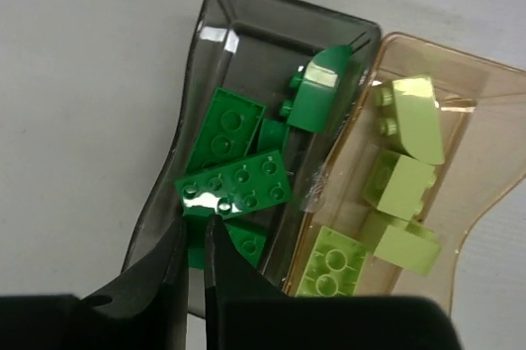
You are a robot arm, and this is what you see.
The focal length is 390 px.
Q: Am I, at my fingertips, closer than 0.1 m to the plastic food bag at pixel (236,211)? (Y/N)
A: Not in the image
Q: Where in the image do you see a grey bin, and how far from the camera (in m)?
A: (221,6), 0.189 m
Q: From the wrist camera view, how far is the tan bin at pixel (479,182) from the fingertips?
A: About 0.182 m
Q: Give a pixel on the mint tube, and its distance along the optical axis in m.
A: Mint tube not found
